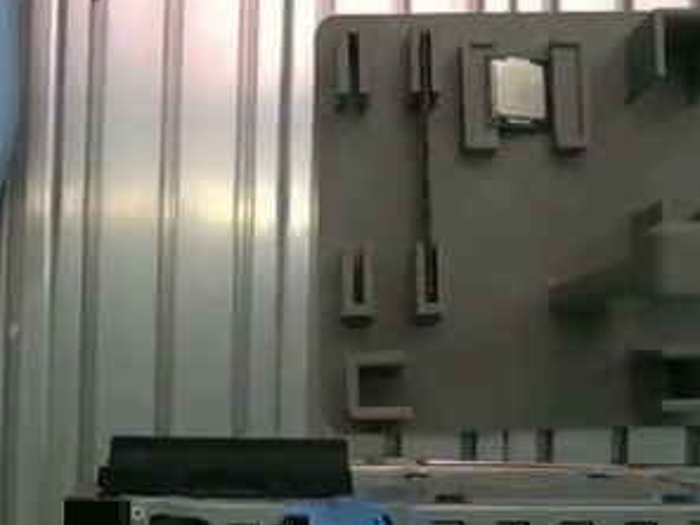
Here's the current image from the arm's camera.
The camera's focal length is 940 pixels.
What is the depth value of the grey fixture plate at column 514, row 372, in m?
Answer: ~0.487 m
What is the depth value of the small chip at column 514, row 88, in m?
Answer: ~0.496 m
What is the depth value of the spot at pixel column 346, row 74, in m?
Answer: ~0.478 m
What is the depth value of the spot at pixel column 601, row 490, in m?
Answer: ~0.360 m
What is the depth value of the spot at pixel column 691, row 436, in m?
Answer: ~0.498 m
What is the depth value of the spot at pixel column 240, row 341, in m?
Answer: ~0.491 m
